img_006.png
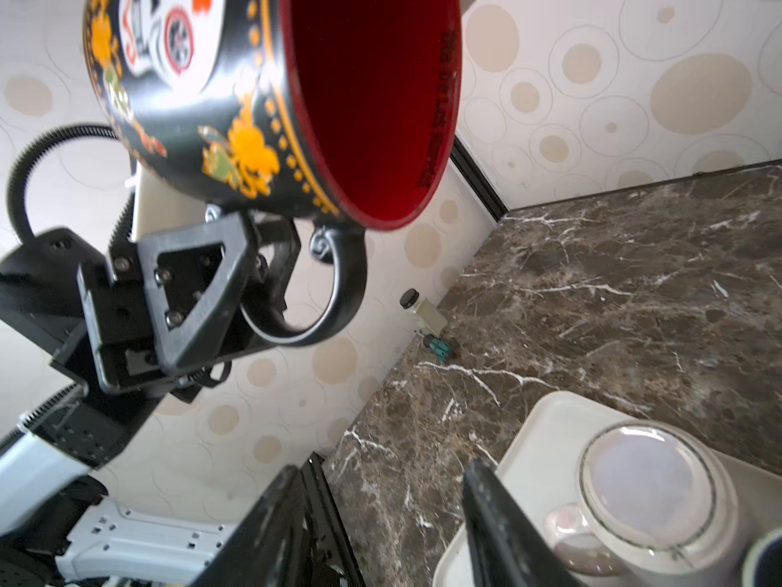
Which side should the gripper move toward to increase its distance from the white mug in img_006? left
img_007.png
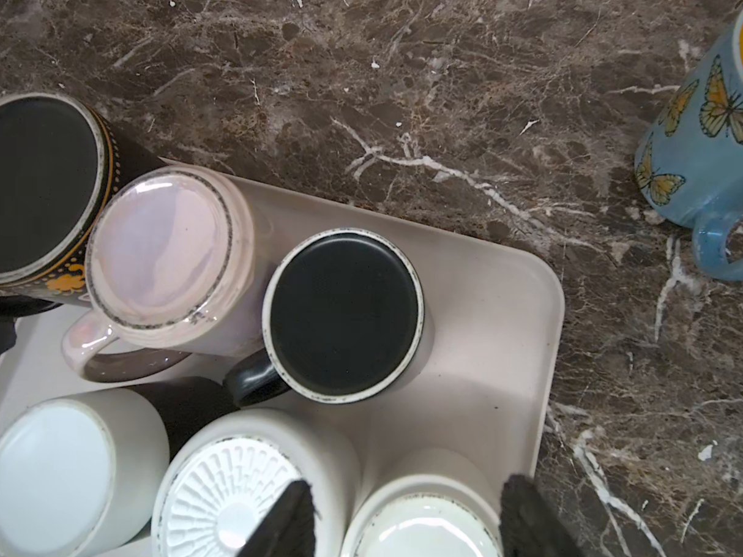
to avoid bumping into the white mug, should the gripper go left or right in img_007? right
